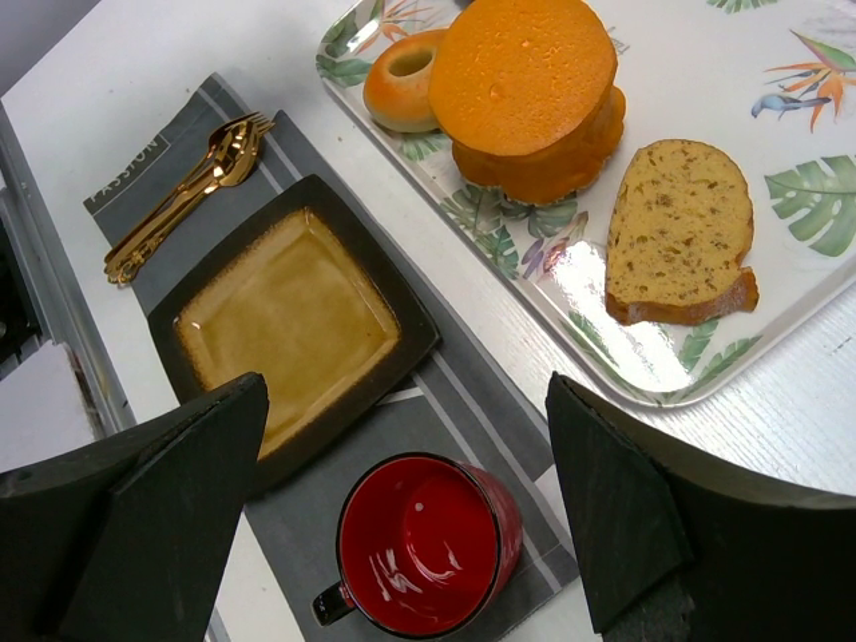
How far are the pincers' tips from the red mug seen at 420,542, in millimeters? approx. 218 mm
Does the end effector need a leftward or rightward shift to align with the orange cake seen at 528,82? right
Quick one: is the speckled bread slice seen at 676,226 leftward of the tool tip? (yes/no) no
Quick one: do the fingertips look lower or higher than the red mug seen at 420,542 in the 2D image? higher
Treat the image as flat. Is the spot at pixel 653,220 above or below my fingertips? above
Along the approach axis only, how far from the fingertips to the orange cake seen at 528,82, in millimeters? approx. 227 mm
